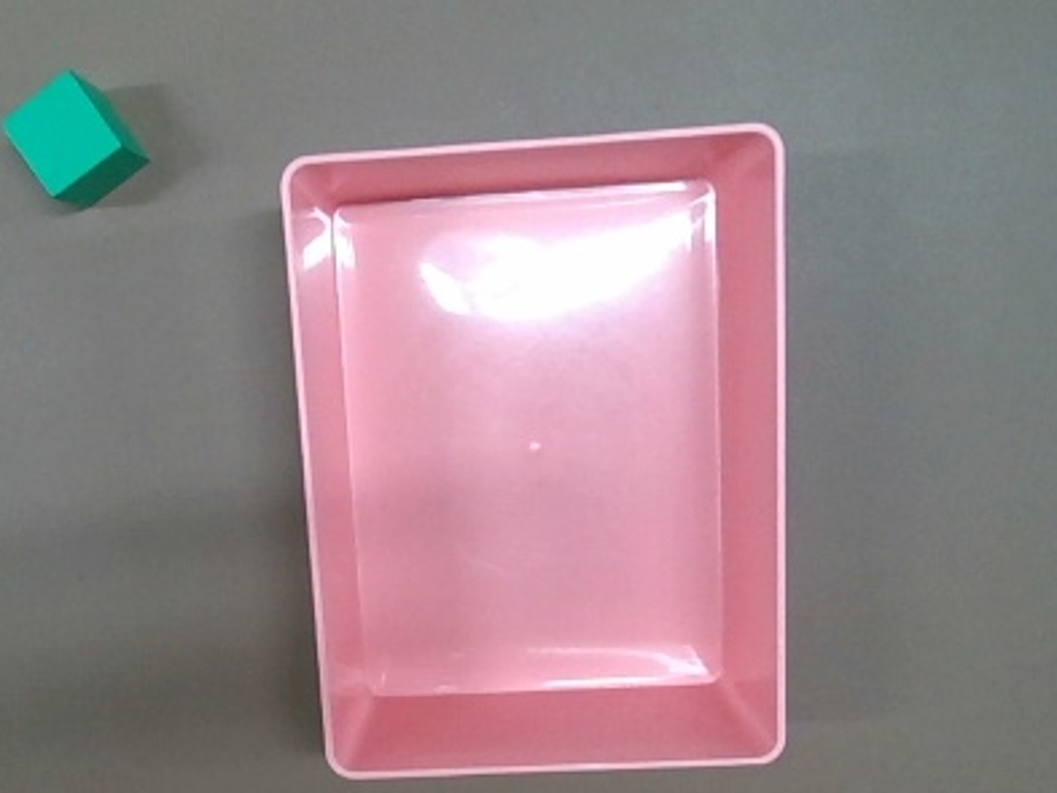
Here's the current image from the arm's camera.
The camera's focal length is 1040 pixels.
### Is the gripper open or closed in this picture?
Can't tell; no gripper is visible.

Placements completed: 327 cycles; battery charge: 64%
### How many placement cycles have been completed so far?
So far, 327 placement cycles have been completed.

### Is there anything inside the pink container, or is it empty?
It is empty.

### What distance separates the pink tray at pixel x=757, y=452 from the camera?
About 0.545 m.

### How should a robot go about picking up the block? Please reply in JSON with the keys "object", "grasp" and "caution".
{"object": "green block", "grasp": "turn the gripper to line up with two opposite side faces and close from above", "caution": "the block sits at an angle and near the edge of the view, so centre over it first"}

